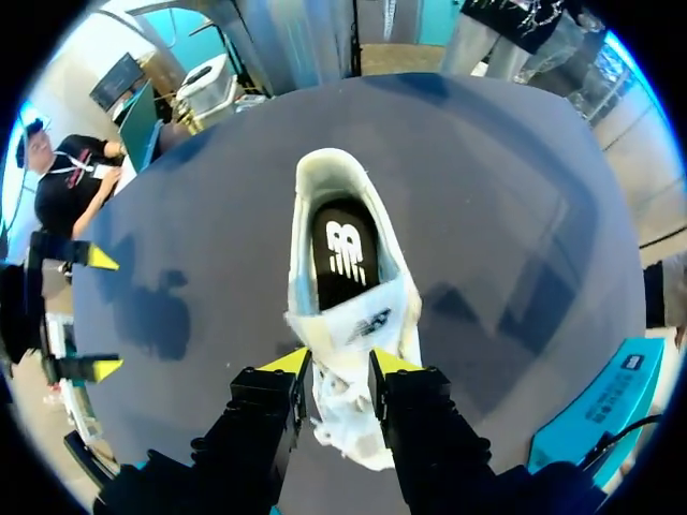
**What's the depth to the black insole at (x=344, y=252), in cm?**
~20.0 cm.

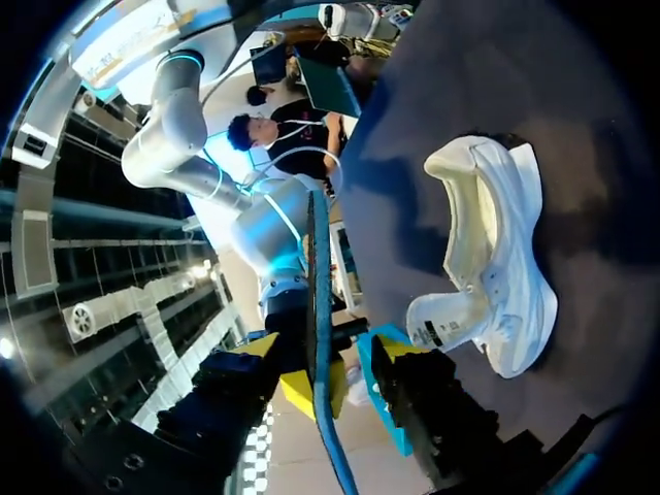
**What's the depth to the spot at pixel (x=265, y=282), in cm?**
~32.5 cm.

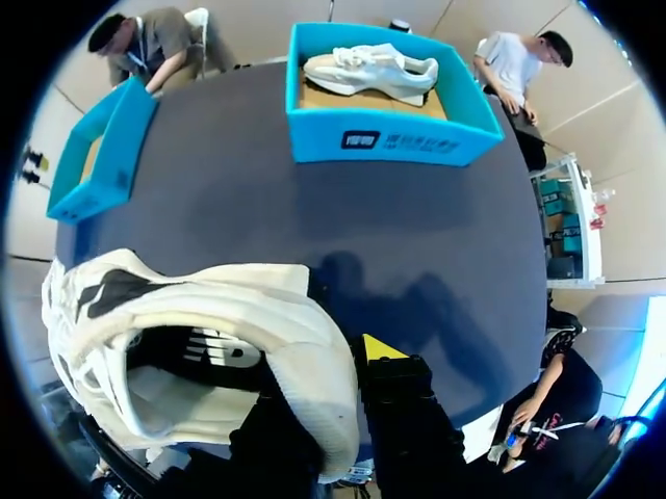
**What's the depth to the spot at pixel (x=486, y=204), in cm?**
~42.6 cm.

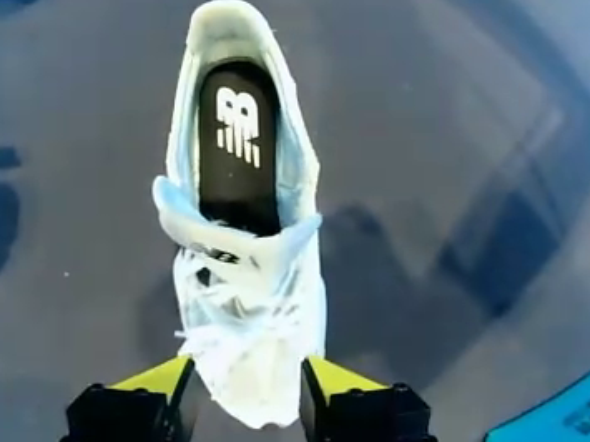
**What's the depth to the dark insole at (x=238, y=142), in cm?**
~23.9 cm.

